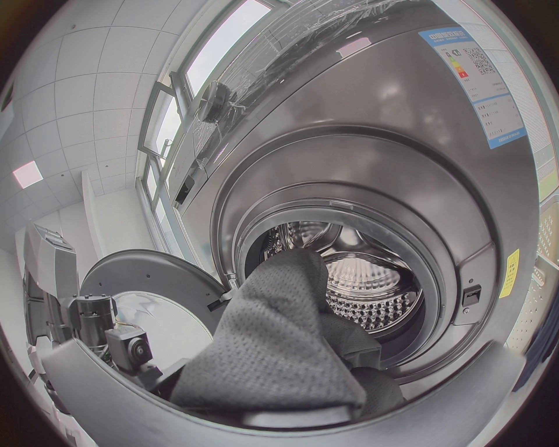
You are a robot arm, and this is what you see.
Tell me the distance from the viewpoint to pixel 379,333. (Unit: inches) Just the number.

8.6

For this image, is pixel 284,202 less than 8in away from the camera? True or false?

True.

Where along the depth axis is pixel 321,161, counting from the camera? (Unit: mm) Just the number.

131

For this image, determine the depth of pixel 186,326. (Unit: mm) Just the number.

236

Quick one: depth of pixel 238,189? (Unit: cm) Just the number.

20.2

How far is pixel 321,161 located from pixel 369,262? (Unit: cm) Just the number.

40.1

